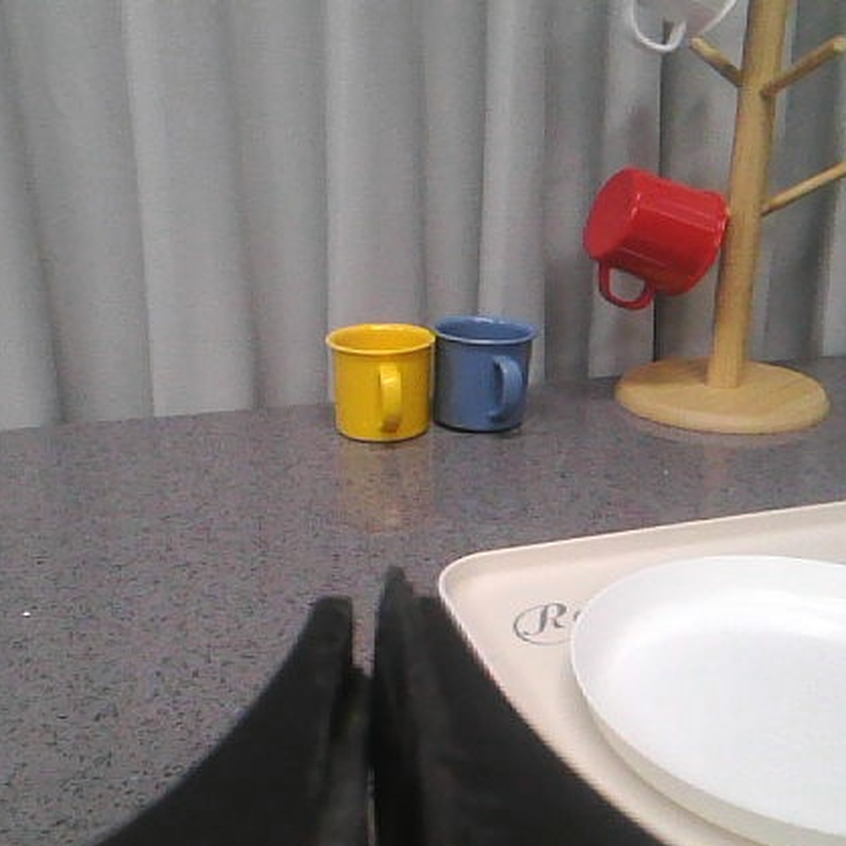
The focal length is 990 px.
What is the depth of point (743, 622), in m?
0.453
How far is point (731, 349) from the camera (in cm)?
74.4
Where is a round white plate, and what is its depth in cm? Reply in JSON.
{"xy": [832, 709], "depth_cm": 39.2}
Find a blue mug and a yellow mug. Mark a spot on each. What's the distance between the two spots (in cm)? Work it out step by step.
Blue mug: at (482, 353), depth: about 68.5 cm
Yellow mug: at (383, 359), depth: about 66.4 cm
Offset across the image: about 6.9 cm
Depth offset = 68.5 - 66.4 = 2.1 cm
Distance = sqrt(offset across the image^2 + depth offset^2) = sqrt(6.9^2 + 2.1^2) = 7.2 cm
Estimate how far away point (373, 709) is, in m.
0.115
